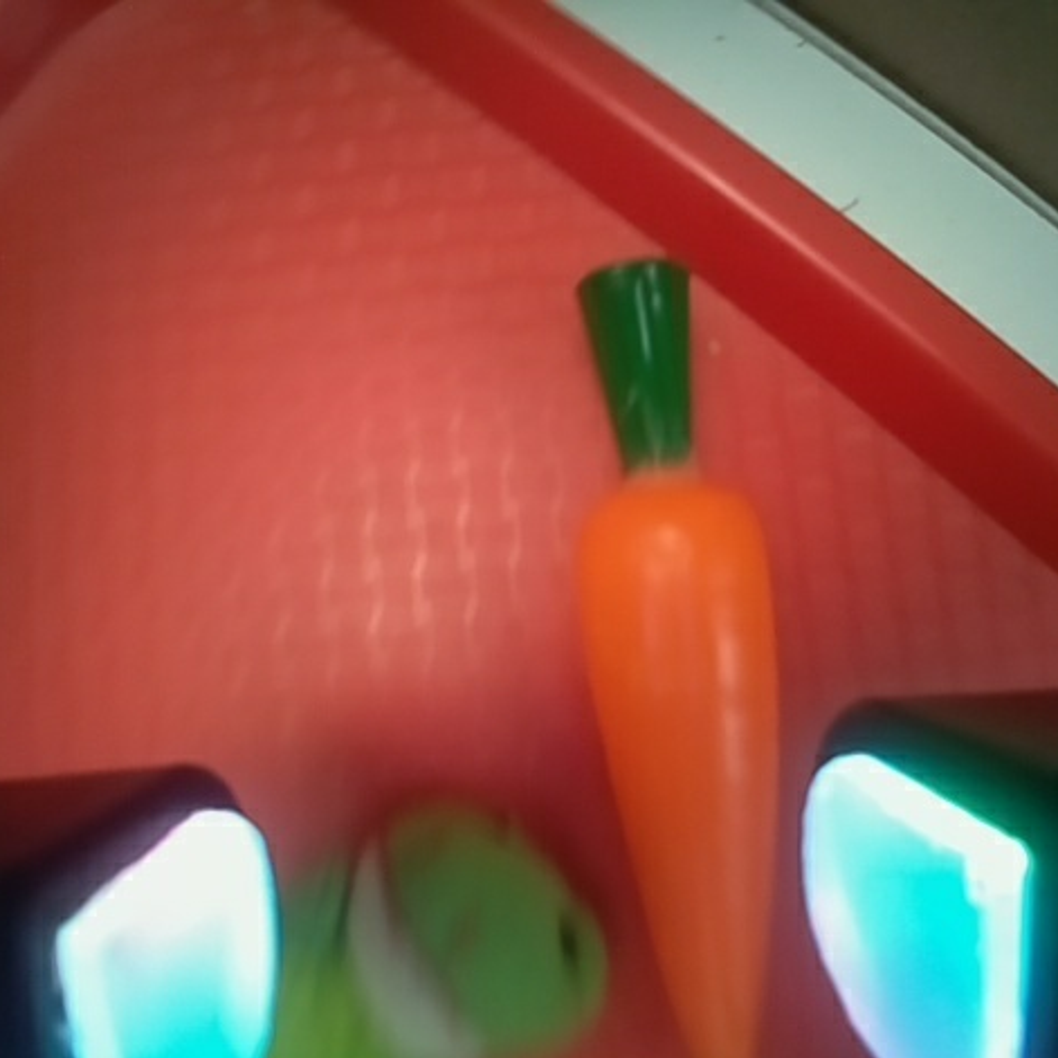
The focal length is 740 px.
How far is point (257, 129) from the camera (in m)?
0.135
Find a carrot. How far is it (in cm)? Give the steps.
Location: (675, 585)
Endpoints: (589, 680), (774, 658)
Apparent span = √((774 − 589)² + (680 − 658)²) = 186 px
Real span ≈ 2.7 cm
Distance = focal length × real span ÷ apparent span = 740 × 2.7 ÷ 186 = 10.7 cm
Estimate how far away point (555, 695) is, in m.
0.126
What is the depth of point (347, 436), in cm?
13.0
